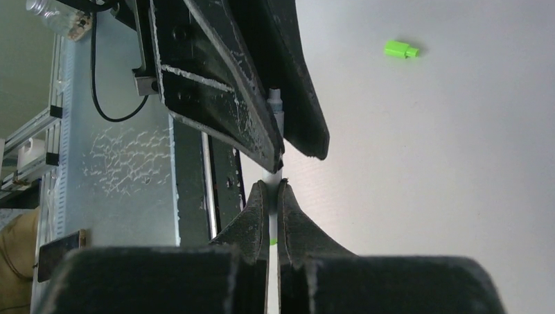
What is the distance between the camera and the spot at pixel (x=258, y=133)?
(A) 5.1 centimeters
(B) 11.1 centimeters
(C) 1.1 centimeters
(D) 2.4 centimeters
(B) 11.1 centimeters
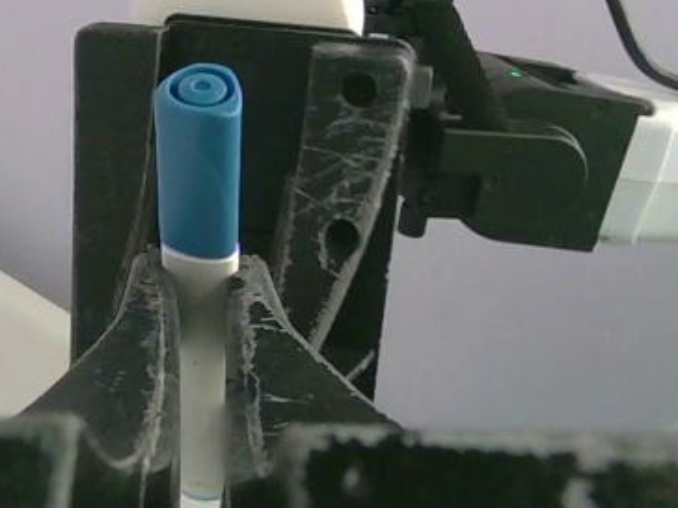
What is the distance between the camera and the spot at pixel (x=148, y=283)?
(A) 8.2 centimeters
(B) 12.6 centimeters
(B) 12.6 centimeters
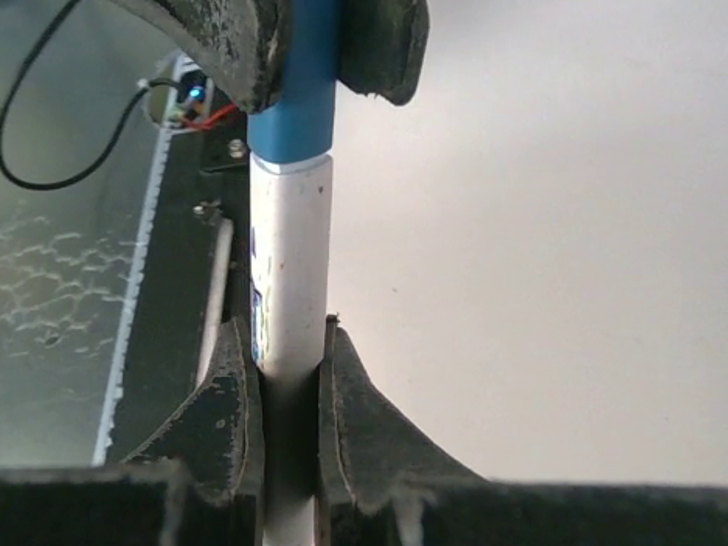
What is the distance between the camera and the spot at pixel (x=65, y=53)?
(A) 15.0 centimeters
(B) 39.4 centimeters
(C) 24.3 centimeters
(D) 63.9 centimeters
(D) 63.9 centimeters
